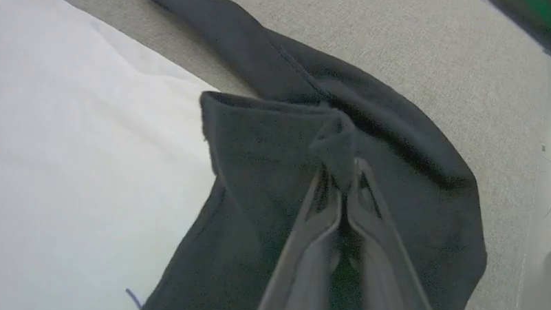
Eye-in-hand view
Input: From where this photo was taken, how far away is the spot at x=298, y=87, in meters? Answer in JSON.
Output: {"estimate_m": 0.259}
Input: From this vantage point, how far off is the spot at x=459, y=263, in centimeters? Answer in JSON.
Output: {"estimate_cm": 21.3}
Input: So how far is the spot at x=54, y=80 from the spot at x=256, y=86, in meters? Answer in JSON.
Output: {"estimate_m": 0.129}
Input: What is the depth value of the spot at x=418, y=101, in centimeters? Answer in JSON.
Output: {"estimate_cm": 29.3}
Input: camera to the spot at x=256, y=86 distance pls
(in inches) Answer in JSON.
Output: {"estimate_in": 10.2}
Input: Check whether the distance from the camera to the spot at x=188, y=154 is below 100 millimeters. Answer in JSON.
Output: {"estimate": false}
